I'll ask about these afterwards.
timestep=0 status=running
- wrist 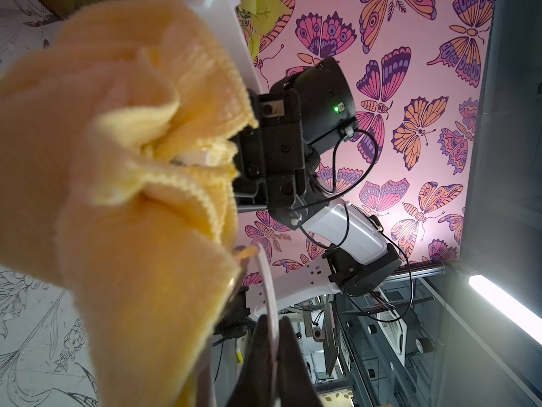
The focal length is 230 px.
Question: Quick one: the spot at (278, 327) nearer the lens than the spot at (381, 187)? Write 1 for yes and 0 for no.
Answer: 1

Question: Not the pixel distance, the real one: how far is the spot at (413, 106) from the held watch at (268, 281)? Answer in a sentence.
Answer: The spot at (413, 106) and the held watch at (268, 281) are 79 cm apart.

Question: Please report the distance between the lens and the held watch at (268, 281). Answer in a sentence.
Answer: The z-distance from the camera to the held watch at (268, 281) is 8 cm.

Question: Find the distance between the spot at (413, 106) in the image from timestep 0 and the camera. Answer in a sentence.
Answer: The estimated depth of the spot at (413, 106) in the image from timestep 0 from the camera is 67 cm.

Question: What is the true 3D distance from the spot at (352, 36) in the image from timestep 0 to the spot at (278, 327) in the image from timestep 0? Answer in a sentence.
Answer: Between the spot at (352, 36) in the image from timestep 0 and the spot at (278, 327) in the image from timestep 0, the distance is 73 cm.

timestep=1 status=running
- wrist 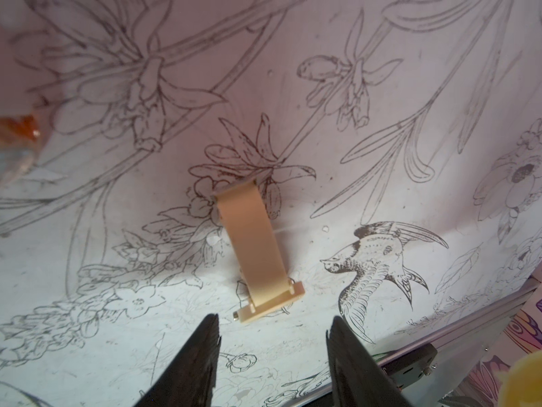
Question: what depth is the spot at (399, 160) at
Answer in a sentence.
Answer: The photo places the spot at (399, 160) at a depth of 12 cm.

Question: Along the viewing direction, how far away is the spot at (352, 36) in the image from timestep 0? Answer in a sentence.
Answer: The camera is separated from the spot at (352, 36) in the image from timestep 0 by 60 cm.

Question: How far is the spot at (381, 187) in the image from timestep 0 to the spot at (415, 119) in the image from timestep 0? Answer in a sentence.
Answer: The estimated distance from the spot at (415, 119) in the image from timestep 0 to the spot at (381, 187) in the image from timestep 0 is 22 cm.

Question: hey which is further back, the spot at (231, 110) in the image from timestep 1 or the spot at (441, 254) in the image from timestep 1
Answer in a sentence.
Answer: When the spot at (231, 110) in the image from timestep 1 and the spot at (441, 254) in the image from timestep 1 are compared by camera distance, the farther is the spot at (441, 254) in the image from timestep 1.

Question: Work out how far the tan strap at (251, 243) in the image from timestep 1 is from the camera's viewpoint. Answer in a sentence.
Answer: The camera is separated from the tan strap at (251, 243) in the image from timestep 1 by 8 cm.

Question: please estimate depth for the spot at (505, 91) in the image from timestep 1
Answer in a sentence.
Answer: The depth of the spot at (505, 91) in the image from timestep 1 is 12 cm.

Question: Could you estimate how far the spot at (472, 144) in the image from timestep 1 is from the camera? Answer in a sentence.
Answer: The z-distance from the camera to the spot at (472, 144) in the image from timestep 1 is 13 cm.

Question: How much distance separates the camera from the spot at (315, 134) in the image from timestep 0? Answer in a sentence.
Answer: In camera coordinates, the spot at (315, 134) in the image from timestep 0 has a depth of 22 cm.

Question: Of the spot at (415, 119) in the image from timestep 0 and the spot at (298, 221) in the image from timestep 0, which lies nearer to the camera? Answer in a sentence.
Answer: Of the spot at (415, 119) in the image from timestep 0 and the spot at (298, 221) in the image from timestep 0, the lower depth value goes to the spot at (298, 221) in the image from timestep 0.

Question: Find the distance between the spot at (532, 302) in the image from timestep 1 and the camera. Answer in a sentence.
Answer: The spot at (532, 302) in the image from timestep 1 sits 35 cm from the camera.

